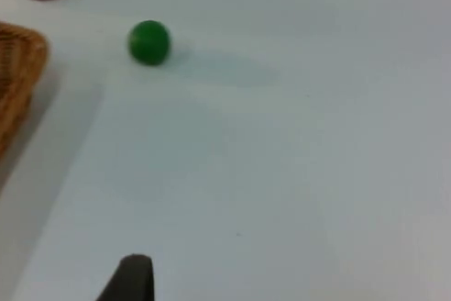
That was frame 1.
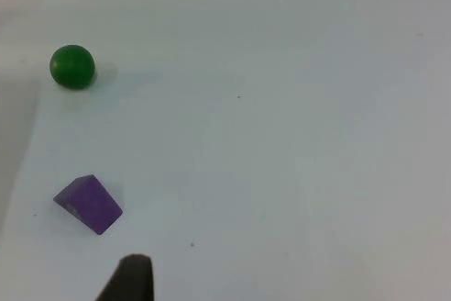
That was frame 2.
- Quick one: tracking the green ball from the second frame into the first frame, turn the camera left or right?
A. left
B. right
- B
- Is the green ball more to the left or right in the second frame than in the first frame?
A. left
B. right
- A
